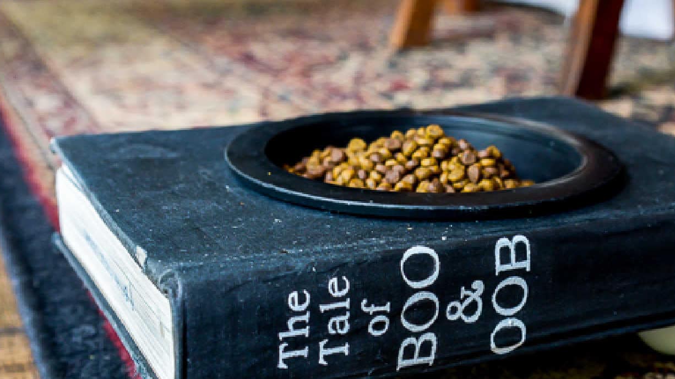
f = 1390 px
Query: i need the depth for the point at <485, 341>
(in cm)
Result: about 53.9 cm
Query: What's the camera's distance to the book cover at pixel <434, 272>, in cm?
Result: about 51.7 cm
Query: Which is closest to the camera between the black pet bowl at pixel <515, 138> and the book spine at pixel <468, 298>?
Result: the book spine
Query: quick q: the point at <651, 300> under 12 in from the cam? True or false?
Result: false
